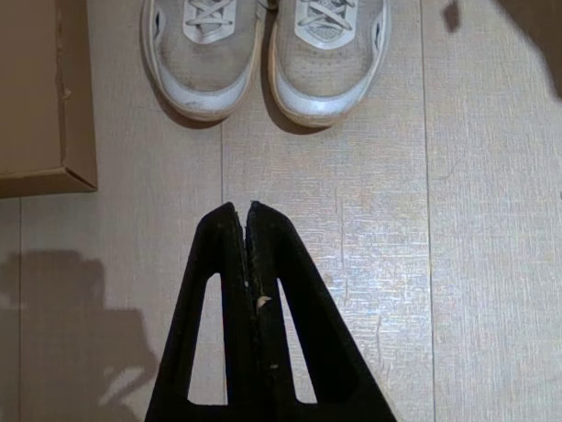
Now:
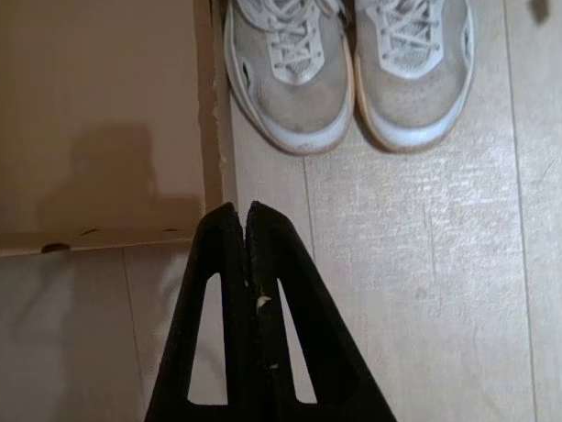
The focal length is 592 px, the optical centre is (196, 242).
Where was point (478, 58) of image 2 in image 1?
[390, 53]
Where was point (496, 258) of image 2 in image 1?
[403, 249]
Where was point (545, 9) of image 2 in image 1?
[456, 20]
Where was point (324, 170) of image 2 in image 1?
[239, 144]
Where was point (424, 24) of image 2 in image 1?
[342, 2]
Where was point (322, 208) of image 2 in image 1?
[236, 182]
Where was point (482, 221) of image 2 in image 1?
[392, 211]
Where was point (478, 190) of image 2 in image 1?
[388, 180]
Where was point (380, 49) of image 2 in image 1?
[297, 15]
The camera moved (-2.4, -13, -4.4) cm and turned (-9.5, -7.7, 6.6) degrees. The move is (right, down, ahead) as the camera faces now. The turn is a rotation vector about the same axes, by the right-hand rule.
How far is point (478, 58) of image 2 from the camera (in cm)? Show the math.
Same point in image 1: (390, 53)
Lens distortion: small
With the camera's turn undone = (390, 53) rotated by (9.5, 7.7, -6.6) degrees = (469, -106)
Parallax in y = -106 − 58 = -164 px
Pixels from centre = -106 − 242 = -348 px
Depth = (focal length × move down − pixels from centre × move ahead) ÷ parallax = (592 × (-13) − (-348) × (-4.4)) ÷ (-164) = (-7696 − 1531.2) ÷ (-164) = -9227.2 ÷ (-164) = 56.3 cm
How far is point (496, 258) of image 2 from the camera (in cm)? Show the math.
Same point in image 1: (403, 249)
Lens distortion: small
With the camera's turn undone = (403, 249) rotated by (9.5, 7.7, -6.6) degrees = (495, 117)
Parallax in y = 117 − 258 = -141 px
Pixels from centre = 117 − 242 = -125 px
Depth = (focal length × move down − pixels from centre × move ahead) ÷ parallax = (592 × (-13) − (-125) × (-4.4)) ÷ (-141) = (-7696 − 550) ÷ (-141) = -8246 ÷ (-141) = 58.5 cm
